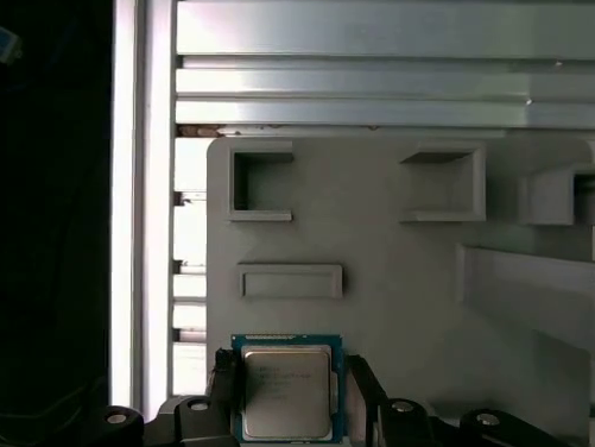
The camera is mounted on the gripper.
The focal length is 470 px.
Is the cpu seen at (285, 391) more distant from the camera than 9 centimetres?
Yes

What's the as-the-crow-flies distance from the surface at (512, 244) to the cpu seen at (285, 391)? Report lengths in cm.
17.5 centimetres

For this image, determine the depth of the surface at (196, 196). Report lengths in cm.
27.5 centimetres

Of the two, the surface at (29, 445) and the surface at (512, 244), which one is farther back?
The surface at (29, 445)

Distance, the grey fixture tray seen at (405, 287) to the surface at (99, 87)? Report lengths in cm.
104.6 centimetres

